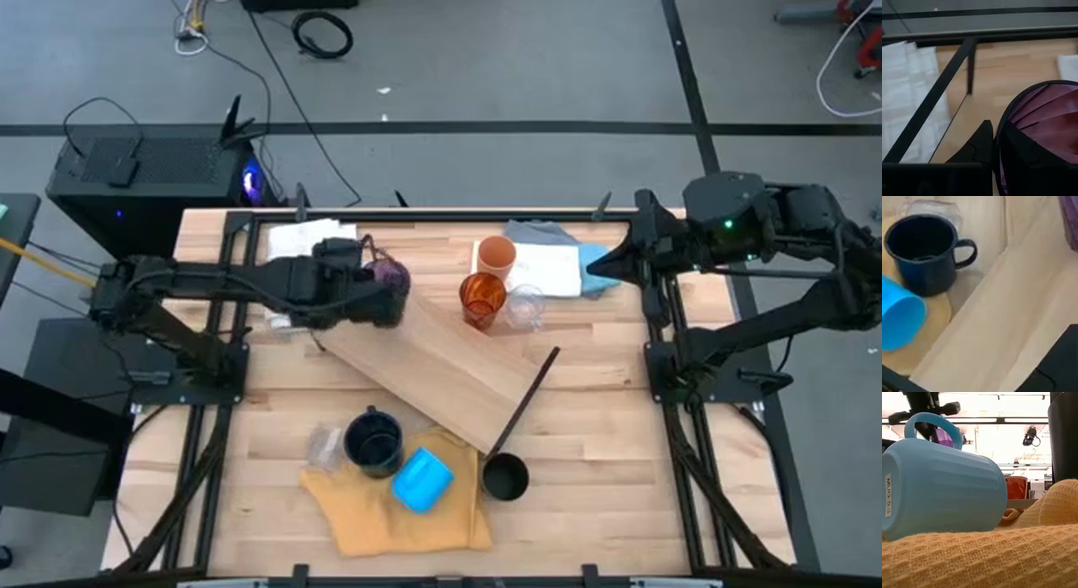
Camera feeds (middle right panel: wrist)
**Question:** distance camera pixel (981,286)
**Answer:** 21.4 inches

**Question:** Of pixel (905,334) and pixel (1009,224), is the latter farther from the camera?
**Answer:** yes

**Question:** pixel (1075,230) or pixel (922,353) nearer to camera
**Answer:** pixel (1075,230)

